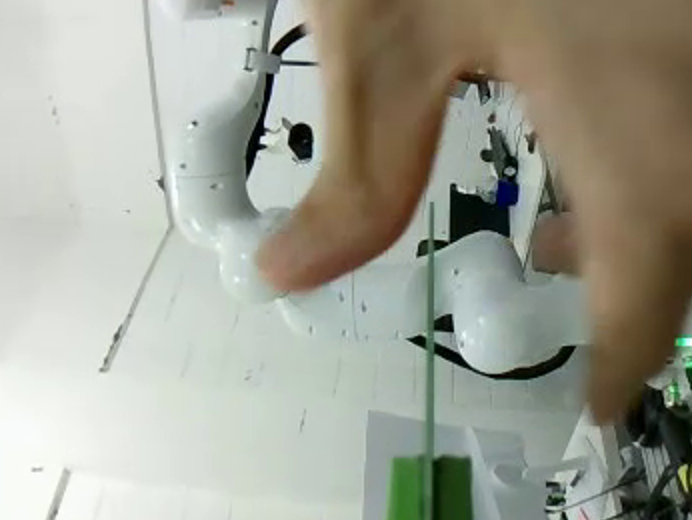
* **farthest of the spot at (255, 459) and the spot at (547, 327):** The spot at (255, 459).
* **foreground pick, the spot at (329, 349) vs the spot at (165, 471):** The spot at (165, 471).
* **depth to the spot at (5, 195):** 13 feet.
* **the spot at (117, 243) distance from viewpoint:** 13 feet.
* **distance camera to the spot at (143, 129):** 12 feet.
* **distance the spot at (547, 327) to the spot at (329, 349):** 9 feet.
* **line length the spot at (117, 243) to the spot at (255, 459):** 5 feet.
